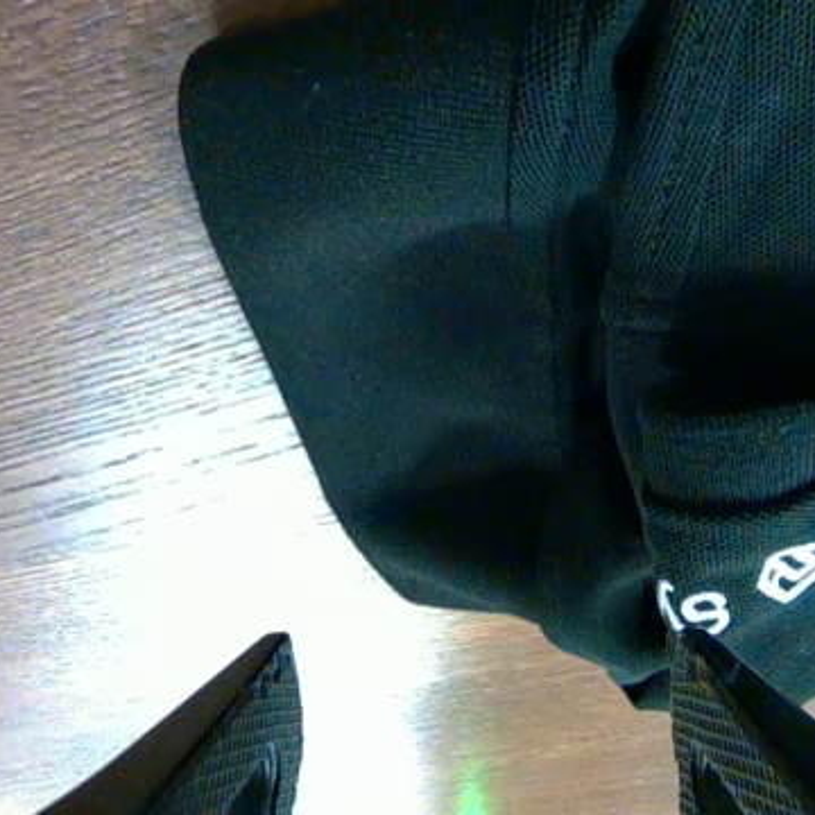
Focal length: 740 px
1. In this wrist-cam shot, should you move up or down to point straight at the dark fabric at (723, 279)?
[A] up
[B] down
[A] up
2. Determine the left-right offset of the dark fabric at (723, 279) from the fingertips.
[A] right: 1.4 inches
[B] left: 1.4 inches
[A] right: 1.4 inches
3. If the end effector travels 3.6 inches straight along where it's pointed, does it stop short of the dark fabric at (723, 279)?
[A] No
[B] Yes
[A] No
